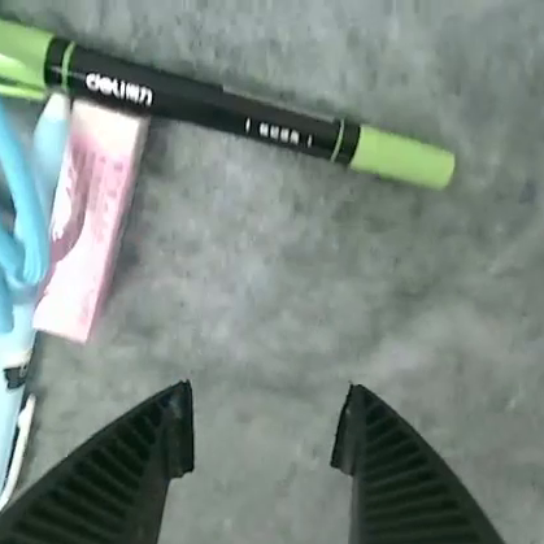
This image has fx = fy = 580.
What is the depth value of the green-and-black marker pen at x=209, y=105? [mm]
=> 154 mm.
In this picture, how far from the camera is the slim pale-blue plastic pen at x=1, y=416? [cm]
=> Its depth is about 19.1 cm.
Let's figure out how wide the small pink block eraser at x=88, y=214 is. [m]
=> About 0.019 m.
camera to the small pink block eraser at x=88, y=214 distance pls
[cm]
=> The depth is 16.2 cm.
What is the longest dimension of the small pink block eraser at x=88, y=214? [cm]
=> I'd guess 6.6 cm.
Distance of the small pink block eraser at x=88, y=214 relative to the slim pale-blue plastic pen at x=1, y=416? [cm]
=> 7.6 cm or so.
